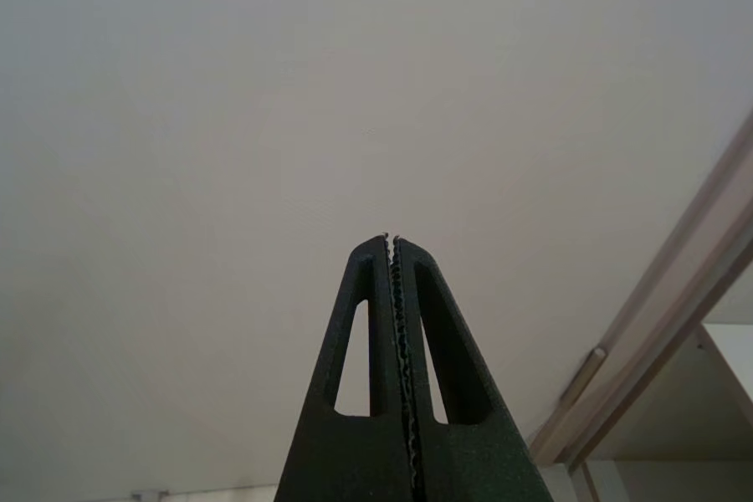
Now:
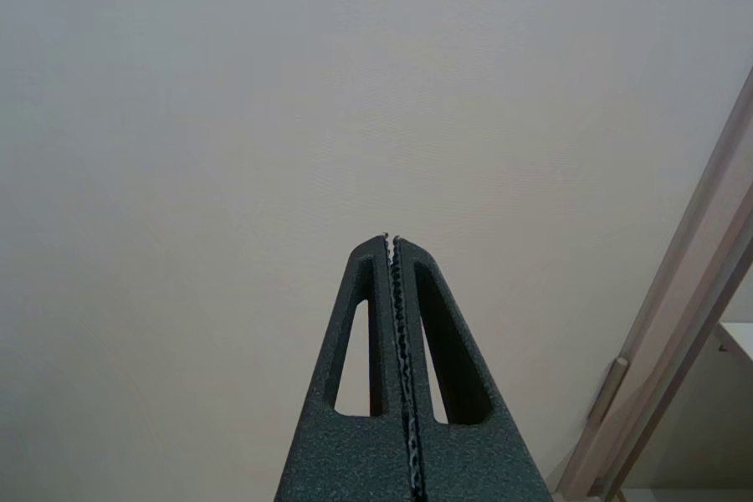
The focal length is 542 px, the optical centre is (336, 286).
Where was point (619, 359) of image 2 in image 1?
[597, 350]
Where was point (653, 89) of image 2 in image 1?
[669, 97]
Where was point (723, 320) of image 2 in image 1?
[705, 321]
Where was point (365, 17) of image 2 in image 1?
[348, 12]
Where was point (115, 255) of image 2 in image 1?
[64, 261]
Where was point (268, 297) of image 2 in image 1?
[237, 300]
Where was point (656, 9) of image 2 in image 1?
[686, 11]
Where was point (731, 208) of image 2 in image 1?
[732, 216]
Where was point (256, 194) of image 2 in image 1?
[221, 201]
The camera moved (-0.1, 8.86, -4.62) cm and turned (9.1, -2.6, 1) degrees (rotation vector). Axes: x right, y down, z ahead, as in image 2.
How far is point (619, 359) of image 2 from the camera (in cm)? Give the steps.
Same point in image 1: (597, 350)
Lens distortion: small
Corrected for the turn = (597, 350) rotated by (-9.1, 2.6, -1) degrees = (639, 437)
Disparity in y = 437 - 359 = 78 px
Pixels from centre = 437 - 286 = 151 px
Depth = (focal length * move down - pixels from centre * move ahead) / disparity = (542 * 8.86 - 151 * (-4.62)) / 78 = (4802.12 - (-697.62)) / 78 = 5499.74 / 78 = 70.5 cm
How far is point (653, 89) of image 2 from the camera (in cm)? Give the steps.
Same point in image 1: (669, 97)
Lens distortion: small
Corrected for the turn = (669, 97) rotated by (-9.1, 2.6, -1) degrees = (686, 179)
Disparity in y = 179 - 89 = 90 px
Pixels from centre = 179 - 286 = -107 px
Depth = (focal length * move down - pixels from centre * move ahead) / disparity = (542 * 8.86 - (-107) * (-4.62)) / 90 = (4802.12 - 494.34) / 90 = 4307.78 / 90 = 47.9 cm
